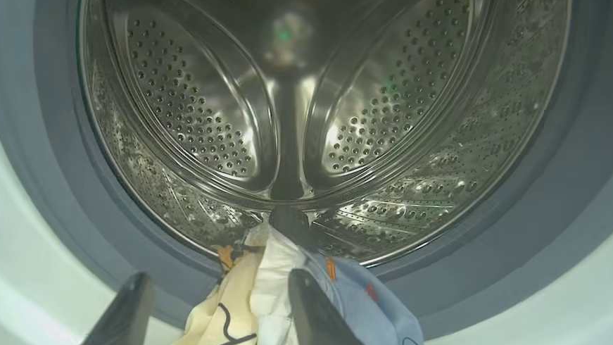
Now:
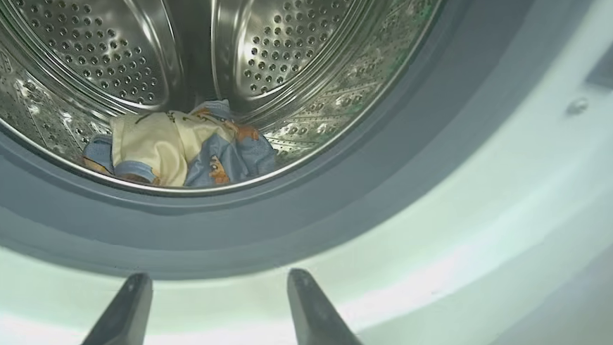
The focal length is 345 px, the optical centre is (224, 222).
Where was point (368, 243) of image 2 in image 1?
[451, 342]
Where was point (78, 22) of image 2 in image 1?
[193, 110]
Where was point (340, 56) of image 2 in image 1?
[420, 145]
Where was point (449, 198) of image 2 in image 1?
[530, 313]
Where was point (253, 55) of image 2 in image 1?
[338, 140]
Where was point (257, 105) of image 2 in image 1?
[338, 182]
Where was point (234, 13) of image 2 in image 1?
[327, 108]
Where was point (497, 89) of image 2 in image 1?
[574, 236]
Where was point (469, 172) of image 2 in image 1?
[549, 294]
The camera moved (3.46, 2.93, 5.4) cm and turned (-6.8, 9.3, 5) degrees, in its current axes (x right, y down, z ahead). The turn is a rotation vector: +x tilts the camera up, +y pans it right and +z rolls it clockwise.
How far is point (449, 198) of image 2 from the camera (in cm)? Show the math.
In image 1: (530, 313)
Lens distortion: too large to triangulate
Depth: about 19.5 cm
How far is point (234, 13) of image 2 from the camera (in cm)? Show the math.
In image 1: (327, 108)
Lens distortion: small
With the camera's turn undone = (327, 108) rotated by (6.8, -9.3, -5) degrees = (260, 59)
Disparity in y = 59 - 13 = 46 px
Pixels from centre = 59 - 222 = -163 px
Depth = (focal length * move down - pixels from centre * move ahead) / disparity = (345 * 2.93 - (-163) * 5.4) / 46 = (1010.85 - (-880.2)) / 46 = 1891.05 / 46 = 41.1 cm
